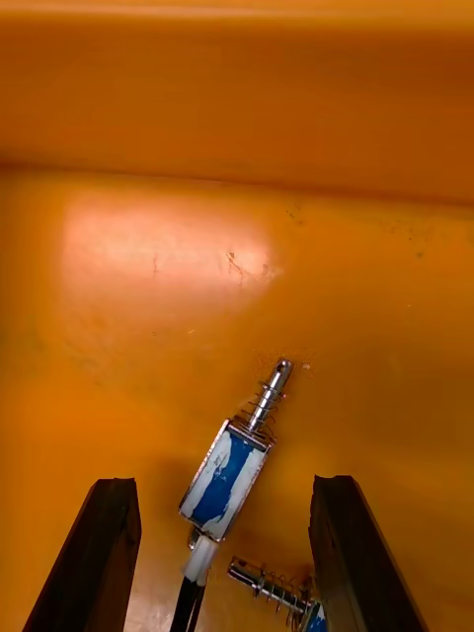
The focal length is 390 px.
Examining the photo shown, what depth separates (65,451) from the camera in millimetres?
131

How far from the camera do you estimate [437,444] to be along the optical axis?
0.115 m

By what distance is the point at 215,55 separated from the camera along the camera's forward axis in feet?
0.217

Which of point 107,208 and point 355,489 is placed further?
point 107,208

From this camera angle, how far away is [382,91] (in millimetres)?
69

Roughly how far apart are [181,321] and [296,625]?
0.316 feet

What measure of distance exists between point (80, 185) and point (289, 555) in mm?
139

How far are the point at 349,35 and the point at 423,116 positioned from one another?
2.7cm

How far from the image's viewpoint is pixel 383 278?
0.389 ft

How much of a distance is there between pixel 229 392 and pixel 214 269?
40 millimetres

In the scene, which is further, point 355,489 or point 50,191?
point 50,191

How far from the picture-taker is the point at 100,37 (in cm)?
6.5

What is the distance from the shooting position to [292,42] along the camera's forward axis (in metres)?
0.061

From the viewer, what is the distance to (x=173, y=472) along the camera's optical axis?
12.5 cm

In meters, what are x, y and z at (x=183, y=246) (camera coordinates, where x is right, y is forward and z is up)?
(-0.015, 0.127, 0.020)

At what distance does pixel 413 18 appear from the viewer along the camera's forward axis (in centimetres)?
5.5

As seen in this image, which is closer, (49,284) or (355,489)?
(355,489)

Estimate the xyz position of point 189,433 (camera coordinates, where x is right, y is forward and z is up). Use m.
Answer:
(-0.012, 0.125, -0.041)

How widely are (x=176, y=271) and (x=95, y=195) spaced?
39 mm

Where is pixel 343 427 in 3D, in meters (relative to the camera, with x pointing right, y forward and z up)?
(0.036, 0.119, -0.037)

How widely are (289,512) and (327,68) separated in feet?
0.387
